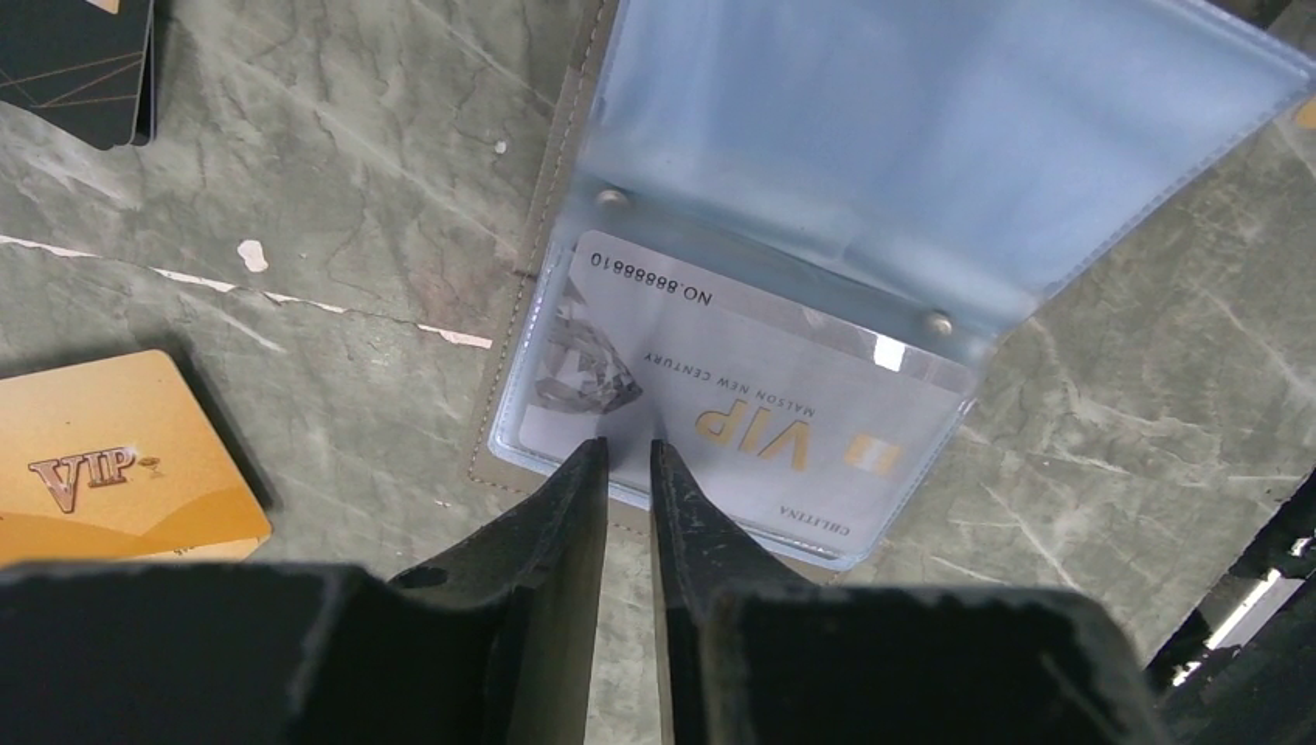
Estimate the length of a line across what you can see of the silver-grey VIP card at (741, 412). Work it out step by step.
True size ≈ 8.9 cm
Edge pixels: (537, 339), (920, 477)
Size in the image = √((920 - 537)² + (477 - 339)²) = 407 px
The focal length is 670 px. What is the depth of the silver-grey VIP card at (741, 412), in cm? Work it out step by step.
Depth = focal length × true size / size in the image = 670 × 8.9 / 407 = 14.7 cm
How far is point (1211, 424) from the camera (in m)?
0.158
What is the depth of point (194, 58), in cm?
12.5
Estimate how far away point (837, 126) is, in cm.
11.3
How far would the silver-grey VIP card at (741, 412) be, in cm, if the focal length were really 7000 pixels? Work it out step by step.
Depth = focal length × true size / size in the image = 7000 × 8.9 / 407 = 153.1 cm
